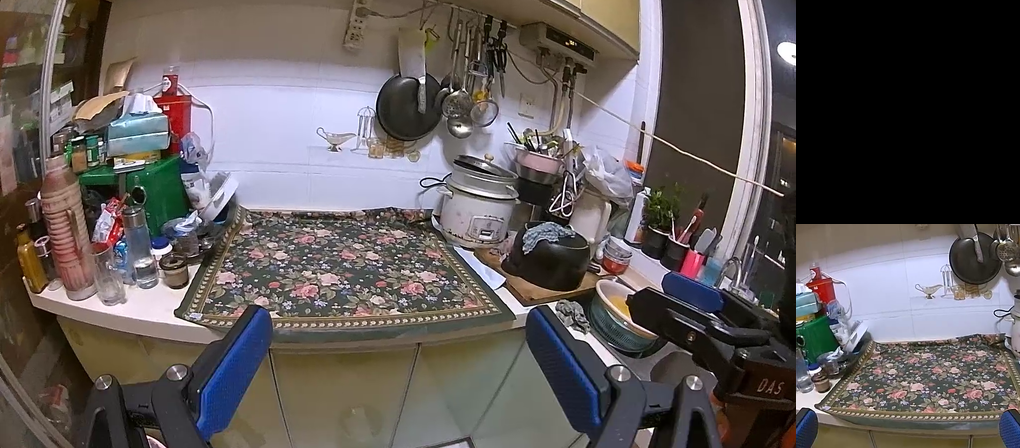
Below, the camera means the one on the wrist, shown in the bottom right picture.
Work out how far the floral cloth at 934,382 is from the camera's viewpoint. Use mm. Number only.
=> 777
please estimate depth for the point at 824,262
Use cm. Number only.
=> 107.1
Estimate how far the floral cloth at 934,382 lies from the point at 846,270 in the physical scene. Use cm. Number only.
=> 72.4
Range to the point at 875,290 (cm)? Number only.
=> 107.2
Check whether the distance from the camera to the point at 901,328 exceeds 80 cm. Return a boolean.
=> True
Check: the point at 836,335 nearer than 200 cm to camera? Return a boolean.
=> True
